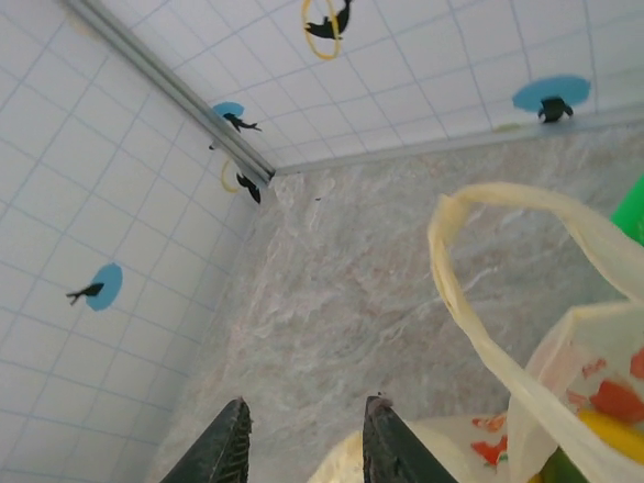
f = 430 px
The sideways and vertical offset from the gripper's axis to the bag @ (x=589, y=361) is 7.6 in right and 4.4 in down.
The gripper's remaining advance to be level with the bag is 6.3 in.
